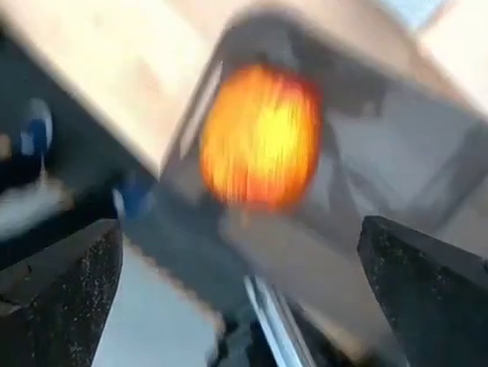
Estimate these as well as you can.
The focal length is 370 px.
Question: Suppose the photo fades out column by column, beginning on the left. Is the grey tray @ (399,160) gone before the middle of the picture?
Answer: no

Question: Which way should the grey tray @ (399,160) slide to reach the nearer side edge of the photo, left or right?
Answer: right

